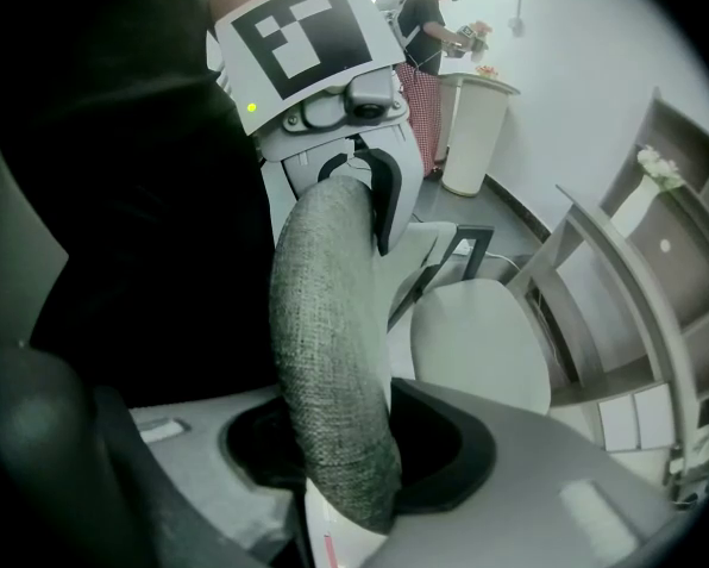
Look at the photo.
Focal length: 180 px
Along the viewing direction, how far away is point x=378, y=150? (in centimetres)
11.5 centimeters
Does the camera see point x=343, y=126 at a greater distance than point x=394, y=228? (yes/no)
No
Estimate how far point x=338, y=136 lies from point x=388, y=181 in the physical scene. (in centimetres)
5.3 centimeters
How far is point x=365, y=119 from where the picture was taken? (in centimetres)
9.6 centimeters
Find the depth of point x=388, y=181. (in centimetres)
13.6 centimeters
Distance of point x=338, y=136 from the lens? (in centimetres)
10.5 centimeters
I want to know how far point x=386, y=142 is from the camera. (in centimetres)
11.0 centimeters
